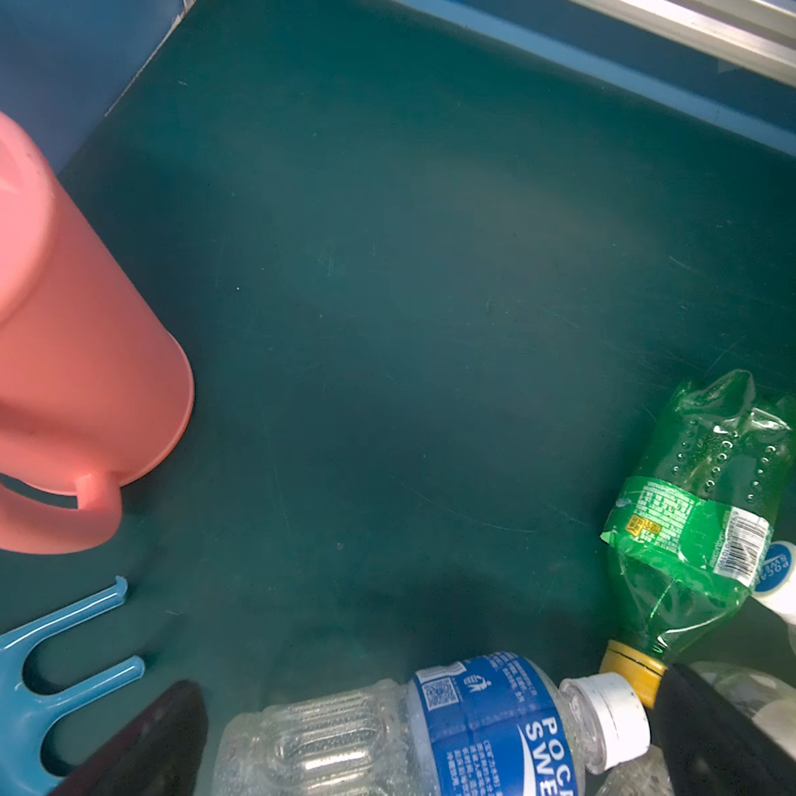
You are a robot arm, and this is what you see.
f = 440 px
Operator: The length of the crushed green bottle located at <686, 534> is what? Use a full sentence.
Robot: In the real world, the longest dimension of the crushed green bottle located at <686, 534> is about 131mm.
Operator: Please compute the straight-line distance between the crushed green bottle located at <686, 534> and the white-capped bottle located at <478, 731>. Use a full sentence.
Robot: The vector from the crushed green bottle located at <686, 534> to the white-capped bottle located at <478, 731> has a length of 131mm.
